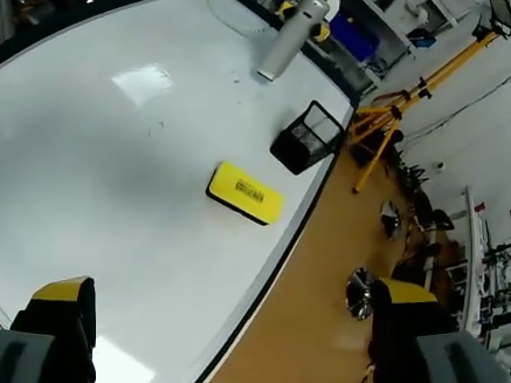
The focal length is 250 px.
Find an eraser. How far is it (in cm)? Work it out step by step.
Pixel: (246, 192)
Endpoints: (211, 175), (280, 212)
Size in the image = √((280 − 211)² + (212 − 175)²) = 78 px
Physical size ≈ 11.7 cm
Depth = focal length × physical size / size in the image = 250 × 11.7 / 78 = 37.5 cm
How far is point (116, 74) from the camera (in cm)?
36.1
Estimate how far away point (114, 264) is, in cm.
25.9
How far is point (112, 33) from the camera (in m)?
0.390
